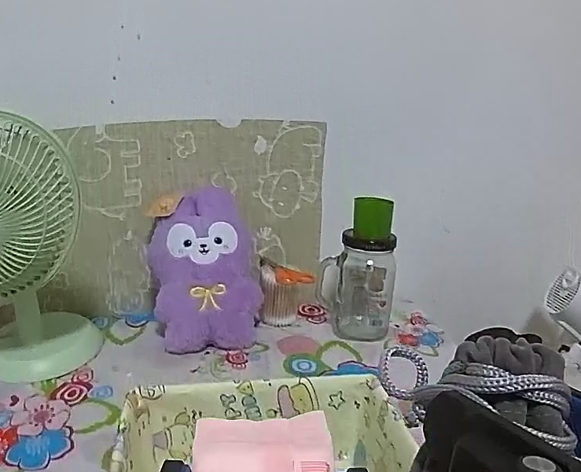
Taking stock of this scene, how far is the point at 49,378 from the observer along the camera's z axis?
1.665ft

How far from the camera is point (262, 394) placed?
0.349m

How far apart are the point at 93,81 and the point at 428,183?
1.727ft

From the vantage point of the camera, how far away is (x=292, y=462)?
11.4 centimetres

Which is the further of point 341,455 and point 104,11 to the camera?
point 104,11

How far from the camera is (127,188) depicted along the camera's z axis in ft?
2.169

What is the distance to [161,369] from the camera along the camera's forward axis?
54.6 cm

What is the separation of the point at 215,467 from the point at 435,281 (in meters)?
0.747

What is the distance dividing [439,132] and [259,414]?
1.854 feet

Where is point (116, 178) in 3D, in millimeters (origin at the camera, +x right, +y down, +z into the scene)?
(-242, -90, 655)

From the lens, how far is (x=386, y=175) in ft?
2.441

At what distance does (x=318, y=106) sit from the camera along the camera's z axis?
27.34 inches

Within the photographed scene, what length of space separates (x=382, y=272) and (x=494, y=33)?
18.49 inches

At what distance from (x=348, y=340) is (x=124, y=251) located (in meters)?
0.345

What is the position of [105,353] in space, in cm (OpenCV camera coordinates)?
(-23.7, 14.4, 57.4)

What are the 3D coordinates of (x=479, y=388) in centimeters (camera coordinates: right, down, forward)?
(5.0, 3.7, 11.5)

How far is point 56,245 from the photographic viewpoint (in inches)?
18.35

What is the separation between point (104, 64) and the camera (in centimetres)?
61.0

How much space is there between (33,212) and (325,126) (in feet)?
1.405

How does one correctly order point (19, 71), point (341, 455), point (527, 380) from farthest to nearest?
point (19, 71) > point (341, 455) > point (527, 380)

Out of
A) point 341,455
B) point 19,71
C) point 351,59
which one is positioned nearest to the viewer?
point 341,455

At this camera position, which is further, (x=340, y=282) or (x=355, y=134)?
(x=355, y=134)

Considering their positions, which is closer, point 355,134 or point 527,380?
point 527,380
